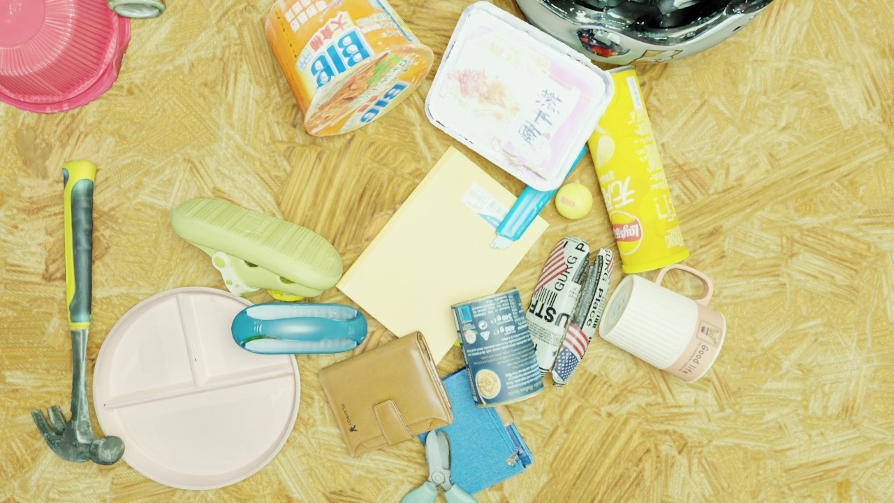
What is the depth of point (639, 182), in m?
0.656
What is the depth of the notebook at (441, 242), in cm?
71.7
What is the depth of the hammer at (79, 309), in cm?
69.9
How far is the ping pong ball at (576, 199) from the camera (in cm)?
70.9
